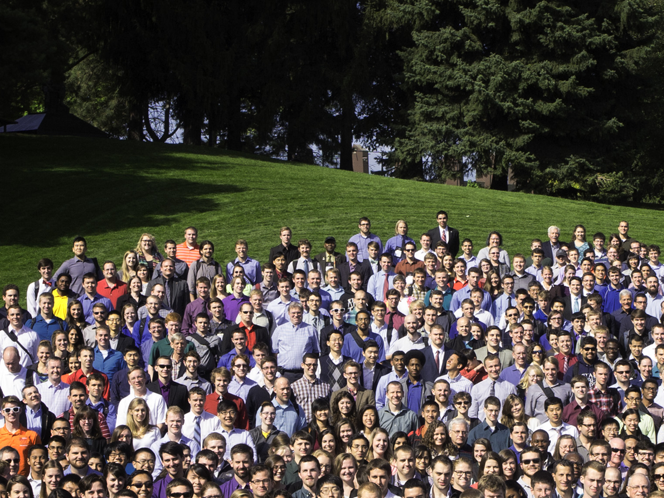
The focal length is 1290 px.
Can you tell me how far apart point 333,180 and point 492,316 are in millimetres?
18391

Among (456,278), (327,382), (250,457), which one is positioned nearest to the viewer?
(250,457)

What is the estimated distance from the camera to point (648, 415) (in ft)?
40.7

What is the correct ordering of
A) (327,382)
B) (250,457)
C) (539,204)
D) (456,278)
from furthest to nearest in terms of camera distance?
(539,204)
(456,278)
(327,382)
(250,457)

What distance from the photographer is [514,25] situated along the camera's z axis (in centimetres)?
3619

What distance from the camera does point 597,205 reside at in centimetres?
3446

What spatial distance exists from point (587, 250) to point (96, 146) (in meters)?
23.7

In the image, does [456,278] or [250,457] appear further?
[456,278]

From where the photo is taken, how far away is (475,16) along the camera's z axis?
3686 centimetres

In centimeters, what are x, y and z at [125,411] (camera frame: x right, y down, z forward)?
(-193, 154, 1234)

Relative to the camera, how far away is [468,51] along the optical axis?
37.8 metres

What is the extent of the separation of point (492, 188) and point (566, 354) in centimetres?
2414

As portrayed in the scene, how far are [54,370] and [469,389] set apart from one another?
14.3 ft

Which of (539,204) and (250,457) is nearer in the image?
(250,457)

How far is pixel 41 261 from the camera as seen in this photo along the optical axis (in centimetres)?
1859

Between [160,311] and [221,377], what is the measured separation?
2.72 m

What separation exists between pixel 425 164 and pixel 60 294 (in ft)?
95.2

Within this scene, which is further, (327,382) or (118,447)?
(327,382)

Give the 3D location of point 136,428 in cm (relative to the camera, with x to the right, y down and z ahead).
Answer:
(-179, 167, 1214)

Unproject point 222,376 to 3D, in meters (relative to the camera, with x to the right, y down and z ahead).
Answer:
(-1.13, 1.33, 13.59)

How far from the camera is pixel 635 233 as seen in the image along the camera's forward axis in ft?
92.7

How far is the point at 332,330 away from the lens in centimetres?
1450

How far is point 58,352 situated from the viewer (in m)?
14.0
